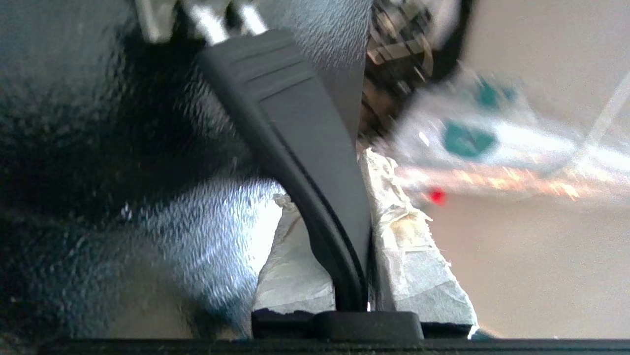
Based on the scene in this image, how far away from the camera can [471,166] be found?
0.549 m

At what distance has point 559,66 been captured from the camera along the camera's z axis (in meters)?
0.621

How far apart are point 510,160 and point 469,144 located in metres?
0.071

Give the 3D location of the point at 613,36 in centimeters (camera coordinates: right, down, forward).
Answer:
(54.2, -26.2, 57.3)

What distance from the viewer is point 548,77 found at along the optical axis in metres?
0.631

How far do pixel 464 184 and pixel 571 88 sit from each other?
290 millimetres

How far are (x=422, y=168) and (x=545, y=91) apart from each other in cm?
32.6

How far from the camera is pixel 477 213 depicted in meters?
0.704

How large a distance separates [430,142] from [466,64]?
313 millimetres

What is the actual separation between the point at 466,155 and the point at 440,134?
0.056 meters

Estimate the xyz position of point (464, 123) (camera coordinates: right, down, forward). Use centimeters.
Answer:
(25.3, -9.7, 53.8)

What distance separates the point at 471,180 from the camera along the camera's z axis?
575mm

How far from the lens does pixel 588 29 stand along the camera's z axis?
594 mm

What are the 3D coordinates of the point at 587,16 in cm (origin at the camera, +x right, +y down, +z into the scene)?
(51.6, -31.0, 59.5)

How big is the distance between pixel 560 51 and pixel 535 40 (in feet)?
0.172

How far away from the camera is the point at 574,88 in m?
0.605

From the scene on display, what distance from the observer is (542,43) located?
2.096 ft

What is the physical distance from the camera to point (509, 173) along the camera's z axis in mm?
556
